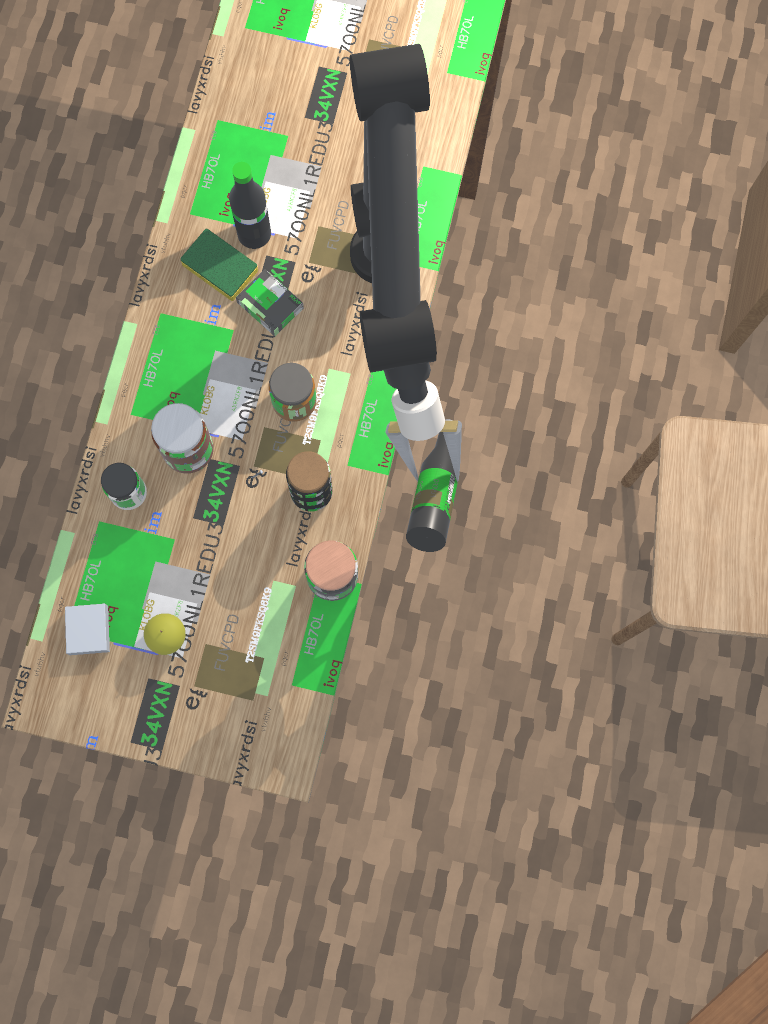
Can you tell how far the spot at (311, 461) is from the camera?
I'd say 6.6 feet.

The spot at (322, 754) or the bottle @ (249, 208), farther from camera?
The spot at (322, 754) is deeper.

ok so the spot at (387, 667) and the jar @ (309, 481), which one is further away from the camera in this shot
The spot at (387, 667) is the more distant one.

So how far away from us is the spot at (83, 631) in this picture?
I'd say 6.7 feet.

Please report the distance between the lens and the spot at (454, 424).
Maybe 6.0 feet.

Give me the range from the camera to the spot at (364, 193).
Depth: 6.4 feet.

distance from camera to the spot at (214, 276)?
About 7.2 feet from the camera.

